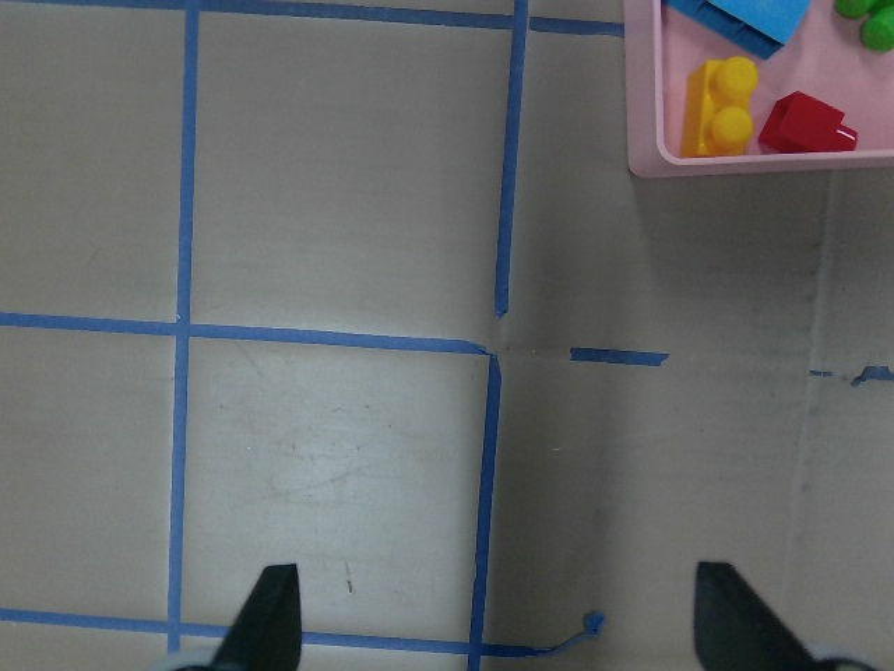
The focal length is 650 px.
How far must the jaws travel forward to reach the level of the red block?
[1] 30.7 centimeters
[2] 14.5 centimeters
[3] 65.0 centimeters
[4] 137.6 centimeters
1
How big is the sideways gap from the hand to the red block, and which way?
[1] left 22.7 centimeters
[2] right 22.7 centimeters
2
